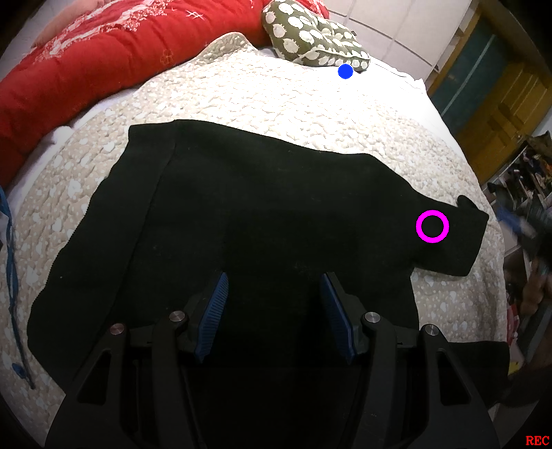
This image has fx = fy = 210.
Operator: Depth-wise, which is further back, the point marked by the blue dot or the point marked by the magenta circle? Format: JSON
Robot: {"answer": "point marked by the blue dot"}
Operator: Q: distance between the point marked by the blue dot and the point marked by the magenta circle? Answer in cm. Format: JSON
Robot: {"answer_cm": 52.3}
